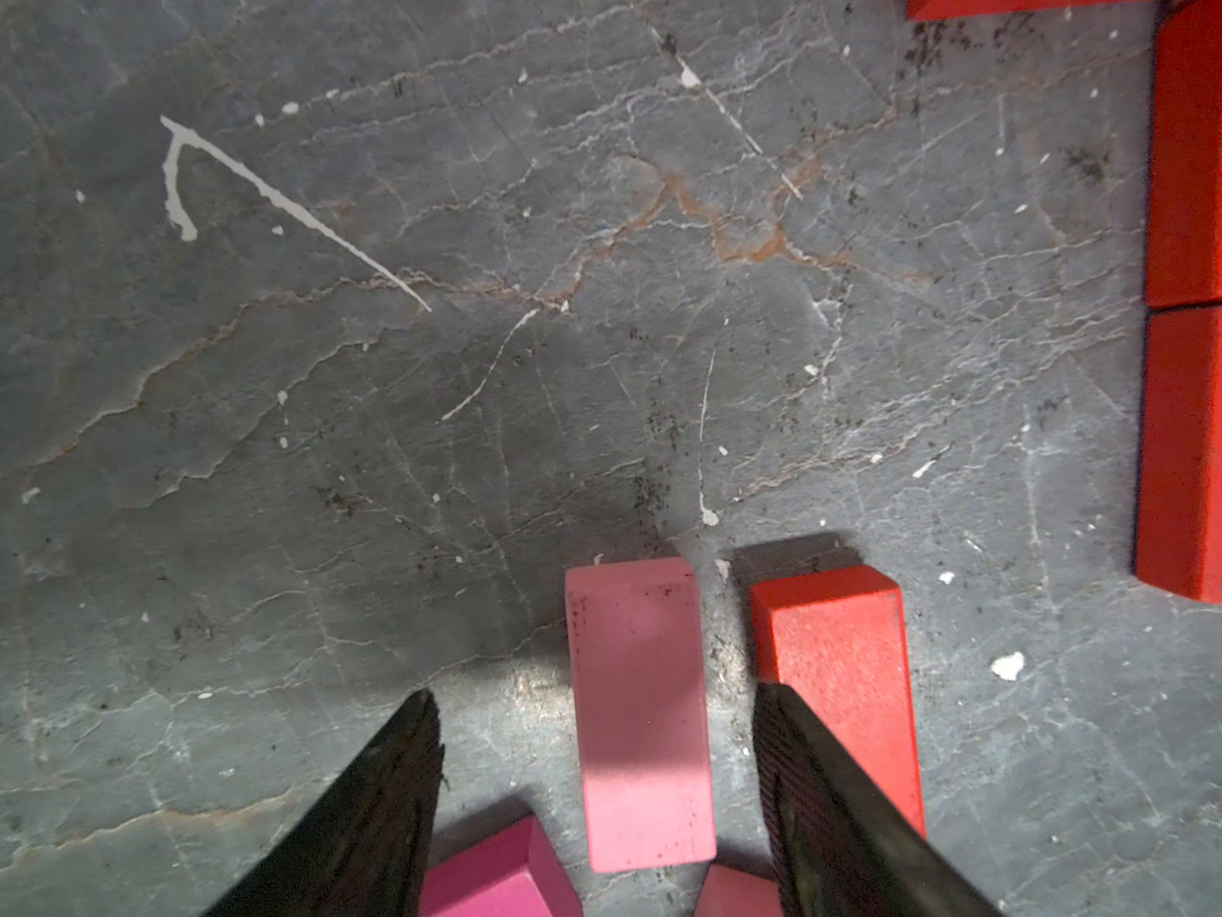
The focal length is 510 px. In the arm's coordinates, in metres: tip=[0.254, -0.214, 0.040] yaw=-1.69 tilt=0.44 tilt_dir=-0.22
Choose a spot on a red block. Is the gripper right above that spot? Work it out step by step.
Red block: pixel (827, 619)
Going straight down, the gripper lands at: (597, 688)
Error right in the picture ≈ 0.050 m
Error up in the picture ≈ 0.014 m
Picture right, in the arm's axes = (cos(yaw), sin(yaw)) = (cos(-1.69), sin(-1.69)) = (-0.119, -0.993)
Picture up, in the arm's axes = (-sin(yaw), cos(yaw)) = (0.993, -0.119)
Move = error right × picture right + error up × picture up = 0.050 × (-0.119, -0.993) + 0.014 × (0.993, -0.119) = (0.008, -0.051) m
New position = tip + move = (0.254, -0.214) + (0.008, -0.051) = (0.262, -0.265) m
Distance to move = √(0.008² + (-0.051)²) = 0.052 m
Lined up (within 0.02 m)? 0.052 ≥ 0.02, so no
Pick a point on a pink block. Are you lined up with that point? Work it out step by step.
Pink block: pixel (634, 625)
Going straight down, the gripper lands at: (597, 688)
Error right in the picture ≈ 0.009 m
Error up in the picture ≈ 0.013 m
Picture right, in the arm's axes = (cos(yaw), sin(yaw)) = (cos(-1.69), sin(-1.69)) = (-0.119, -0.993)
Picture up, in the arm's axes = (-sin(yaw), cos(yaw)) = (0.993, -0.119)
Move = error right × picture right + error up × picture up = 0.009 × (-0.119, -0.993) + 0.013 × (0.993, -0.119) = (0.012, -0.010) m
New position = tip + move = (0.254, -0.214) + (0.012, -0.010) = (0.266, -0.224) m
Distance to move = √(0.012² + (-0.010)²) = 0.016 m
Lined up (within 0.02 m)? 0.016 < 0.02, so yes
